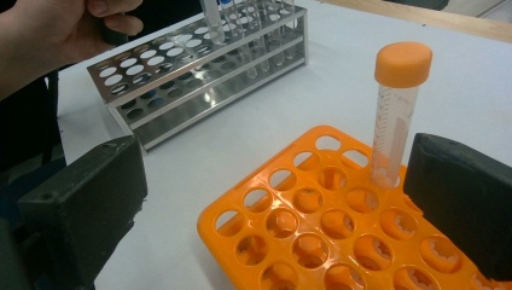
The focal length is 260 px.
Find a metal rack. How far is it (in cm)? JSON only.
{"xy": [185, 70], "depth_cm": 26.1}
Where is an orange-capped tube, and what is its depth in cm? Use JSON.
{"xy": [403, 58], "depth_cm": 10.5}
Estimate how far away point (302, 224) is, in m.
0.150
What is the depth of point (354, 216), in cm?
14.7
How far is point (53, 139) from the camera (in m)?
1.274
